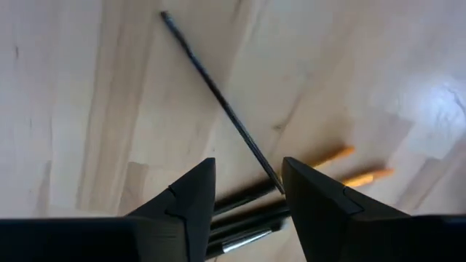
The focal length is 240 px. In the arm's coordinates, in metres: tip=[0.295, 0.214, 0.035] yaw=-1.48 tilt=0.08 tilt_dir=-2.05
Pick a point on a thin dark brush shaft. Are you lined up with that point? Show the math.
Thin dark brush shaft: pixel (165, 15)
Spot straight below the gripper: (244, 132)
Gap right in the picture ~ -0.041 m
Gap up in the picture ~ 0.065 m
Picture right, in the arm's axes = (cos(yaw), sin(yaw)) = (cos(-1.48), sin(-1.48)) = (0.091, -0.996)
Picture up, in the arm's axes = (-sin(yaw), cos(yaw)) = (0.996, 0.091)
Move = gap right * picture right + gap up * picture up = -0.041 * (0.091, -0.996) + 0.065 * (0.996, 0.091) = (0.061, 0.047) m
Goal = tip + move = (0.295, 0.214) + (0.061, 0.047) = (0.356, 0.261) m
Distance to move = sqrt(0.061**2 + 0.047**2) = 0.077 m
Lined up (within 0.02 m)? 0.077 >= 0.02, so no
